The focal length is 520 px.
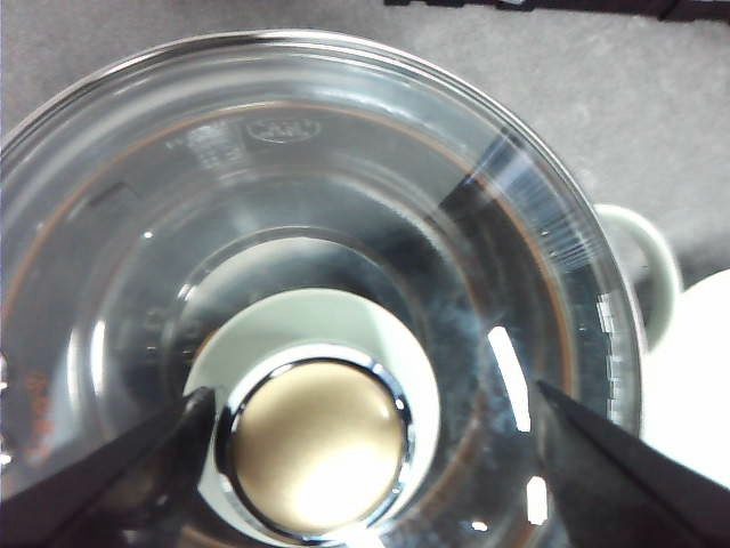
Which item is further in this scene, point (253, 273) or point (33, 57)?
point (33, 57)

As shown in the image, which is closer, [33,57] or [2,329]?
[2,329]

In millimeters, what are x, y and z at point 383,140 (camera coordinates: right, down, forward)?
(2, -51, 199)

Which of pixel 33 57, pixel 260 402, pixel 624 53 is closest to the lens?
pixel 260 402

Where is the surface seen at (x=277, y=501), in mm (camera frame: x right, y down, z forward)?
(-23, 51, 116)

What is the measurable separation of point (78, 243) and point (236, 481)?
0.12 meters

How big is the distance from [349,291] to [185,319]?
0.271ft

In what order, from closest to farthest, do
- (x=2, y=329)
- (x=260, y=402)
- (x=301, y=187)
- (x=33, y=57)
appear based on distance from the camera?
(x=260, y=402)
(x=2, y=329)
(x=301, y=187)
(x=33, y=57)

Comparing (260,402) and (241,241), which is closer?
(260,402)

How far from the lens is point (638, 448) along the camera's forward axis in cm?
8.6

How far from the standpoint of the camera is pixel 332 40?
0.571ft

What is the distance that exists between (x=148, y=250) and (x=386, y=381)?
0.455 feet

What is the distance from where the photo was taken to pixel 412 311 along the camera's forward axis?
0.28 meters

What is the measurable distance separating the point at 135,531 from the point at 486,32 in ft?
1.10

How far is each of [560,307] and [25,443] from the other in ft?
0.66

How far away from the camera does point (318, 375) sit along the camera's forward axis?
0.12 metres

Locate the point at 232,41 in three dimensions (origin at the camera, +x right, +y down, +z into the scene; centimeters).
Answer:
(-4.8, -7.5, 16.9)

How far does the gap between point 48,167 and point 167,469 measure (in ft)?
0.39

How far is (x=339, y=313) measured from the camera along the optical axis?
136mm

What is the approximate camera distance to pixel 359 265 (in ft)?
0.90

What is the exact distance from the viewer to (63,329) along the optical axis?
7.43 inches

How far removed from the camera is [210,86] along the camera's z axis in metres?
0.17

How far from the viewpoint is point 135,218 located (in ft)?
0.65
